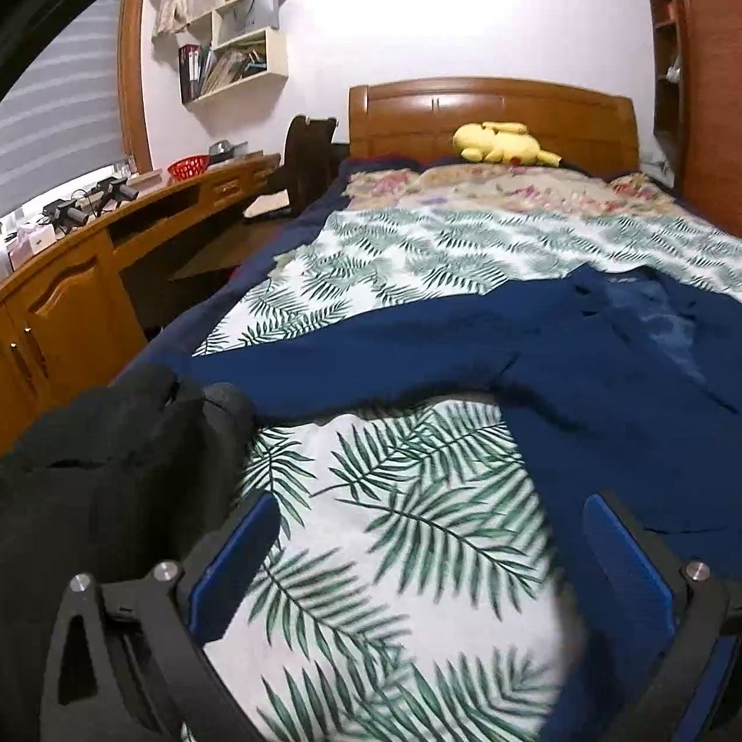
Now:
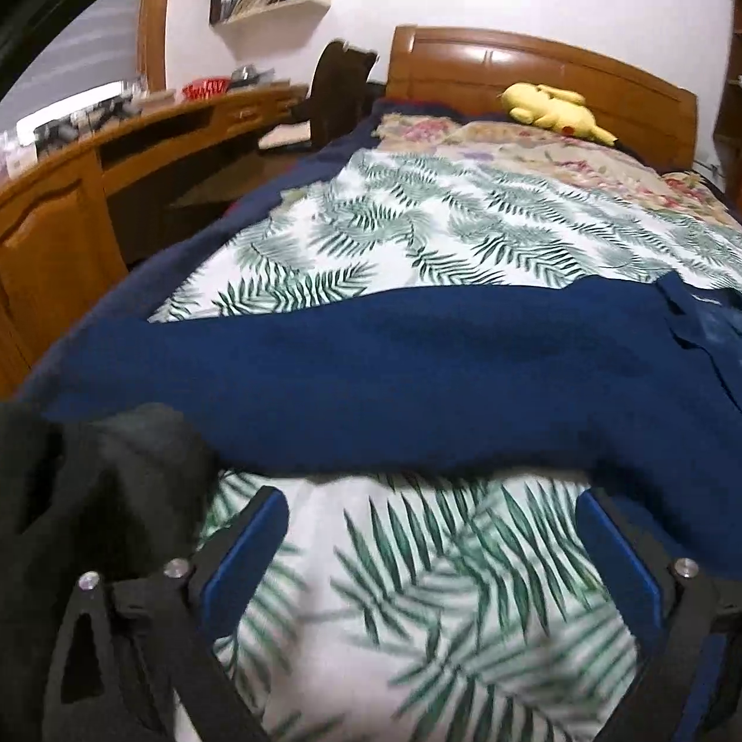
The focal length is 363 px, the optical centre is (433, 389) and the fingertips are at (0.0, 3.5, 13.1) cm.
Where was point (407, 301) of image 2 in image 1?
[371, 317]
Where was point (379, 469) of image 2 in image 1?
[357, 409]
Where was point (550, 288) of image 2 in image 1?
[475, 295]
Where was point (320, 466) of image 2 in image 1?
[321, 414]
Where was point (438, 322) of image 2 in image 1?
[389, 326]
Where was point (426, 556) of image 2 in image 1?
[387, 451]
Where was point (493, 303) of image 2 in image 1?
[426, 310]
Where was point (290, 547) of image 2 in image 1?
[304, 460]
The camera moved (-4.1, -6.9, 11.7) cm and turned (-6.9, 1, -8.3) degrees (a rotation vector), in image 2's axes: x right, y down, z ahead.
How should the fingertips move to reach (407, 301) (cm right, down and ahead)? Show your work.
Same point in image 1: (371, 317)
Lens distortion: small
Corrected for the turn = (371, 317) rotated by (6.9, -1, 8.3) degrees = (377, 261)
Shift in y = 261 - 301 = -40 px
Pixels from centre = 261 - 389 = -128 px
Depth = (focal length * move down - pixels from centre * move ahead) / shift = (363 * (-6.9) - (-128) * 11.7) / (-40) = (-2504.7 - (-1497.6)) / (-40) = -1007.1 / (-40) = 25.2 cm
Right of the camera: about -1.9 cm
Down from the camera: about -6.2 cm
Offset = (right, down, depth) - fingertips = (-1.9, -6.2, 25.2) - (0.0, 3.5, 13.1) = (-1.9, -9.7, 12.1) cm
Would closing now pinch that exact spot? no
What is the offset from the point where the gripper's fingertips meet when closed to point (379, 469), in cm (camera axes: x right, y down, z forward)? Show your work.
Same point in image 1: (357, 409)
Lens distortion: small
Corrected for the turn = (357, 409) rotated by (6.9, -1, 8.3) degrees = (351, 354)
Shift in y = 354 - 469 = -115 px
Pixels from centre = 354 - 389 = -35 px
Depth = (focal length * move down - pixels from centre * move ahead) / shift = (363 * (-6.9) - (-35) * 11.7) / (-115) = (-2504.7 - (-409.5)) / (-115) = -2095.2 / (-115) = 18.2 cm
Right of the camera = (x - centre x) * depth / focal length = (379 - 433) * 18.2 / 363 = -2.7 cm
Down from the camera = (y - centre y) * depth / focal length = (469 - 389) * 18.2 / 363 = 4.0 cm
Offset = (right, down, depth) - fingertips = (-2.7, 4.0, 18.2) - (0.0, 3.5, 13.1) = (-2.7, 0.5, 5.1) cm
Would closing now pinch that exact spot? no
